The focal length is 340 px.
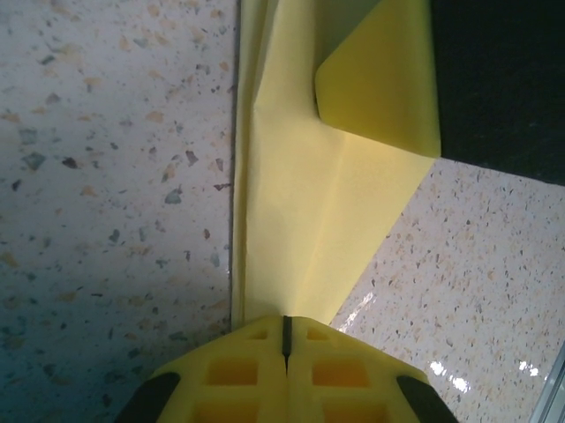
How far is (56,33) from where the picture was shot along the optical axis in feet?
0.208

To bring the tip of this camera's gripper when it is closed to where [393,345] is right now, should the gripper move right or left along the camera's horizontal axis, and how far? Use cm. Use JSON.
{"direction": "right", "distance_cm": 4.0}

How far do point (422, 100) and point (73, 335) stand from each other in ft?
0.271

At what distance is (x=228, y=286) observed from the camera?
87mm

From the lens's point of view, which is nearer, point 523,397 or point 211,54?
point 211,54

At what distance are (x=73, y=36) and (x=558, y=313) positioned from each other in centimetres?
28.3

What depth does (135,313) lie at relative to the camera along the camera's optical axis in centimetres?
7.5

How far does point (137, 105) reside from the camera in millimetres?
72

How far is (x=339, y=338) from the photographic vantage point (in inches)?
3.01

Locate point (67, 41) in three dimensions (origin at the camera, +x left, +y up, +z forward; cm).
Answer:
(4.1, 3.2, 6.4)

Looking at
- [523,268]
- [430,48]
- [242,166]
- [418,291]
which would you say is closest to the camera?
[430,48]

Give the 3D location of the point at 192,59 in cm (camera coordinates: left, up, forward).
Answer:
(2.0, 3.5, 7.8)

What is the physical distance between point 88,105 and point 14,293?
3.8 centimetres

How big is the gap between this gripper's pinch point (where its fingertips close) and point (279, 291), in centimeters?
1.3

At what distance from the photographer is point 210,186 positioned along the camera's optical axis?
0.270 feet

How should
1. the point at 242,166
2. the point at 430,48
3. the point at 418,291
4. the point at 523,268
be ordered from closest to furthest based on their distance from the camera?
the point at 430,48 < the point at 242,166 < the point at 418,291 < the point at 523,268

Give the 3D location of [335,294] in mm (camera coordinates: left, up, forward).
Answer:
(-16, -26, 107)

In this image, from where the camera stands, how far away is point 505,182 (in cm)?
16.6

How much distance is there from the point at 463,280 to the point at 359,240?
70 mm

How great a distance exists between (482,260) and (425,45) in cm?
12.9

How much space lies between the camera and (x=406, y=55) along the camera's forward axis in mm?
64

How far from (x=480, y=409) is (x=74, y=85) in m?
0.210

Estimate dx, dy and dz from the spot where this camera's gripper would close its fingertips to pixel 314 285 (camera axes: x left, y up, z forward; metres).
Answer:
(-0.008, 0.012, 0.009)

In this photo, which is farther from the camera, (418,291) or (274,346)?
(418,291)

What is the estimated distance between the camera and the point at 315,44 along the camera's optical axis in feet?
0.308

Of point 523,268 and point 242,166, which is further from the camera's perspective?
point 523,268

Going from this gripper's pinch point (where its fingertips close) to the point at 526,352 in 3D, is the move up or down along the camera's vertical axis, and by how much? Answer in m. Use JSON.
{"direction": "down", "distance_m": 0.047}
